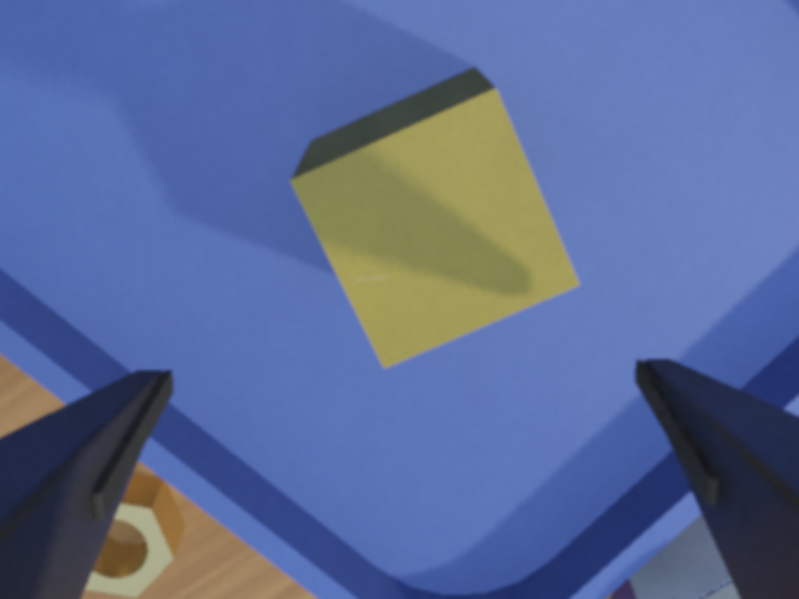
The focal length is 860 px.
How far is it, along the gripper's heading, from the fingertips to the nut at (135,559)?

about 2.2 in

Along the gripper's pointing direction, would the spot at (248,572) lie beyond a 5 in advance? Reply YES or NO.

NO

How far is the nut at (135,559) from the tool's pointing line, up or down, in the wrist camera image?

3.0 in down

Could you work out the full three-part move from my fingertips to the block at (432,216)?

0.2 in right, 0.9 in up and 0.7 in forward

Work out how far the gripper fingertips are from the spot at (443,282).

about 0.9 in

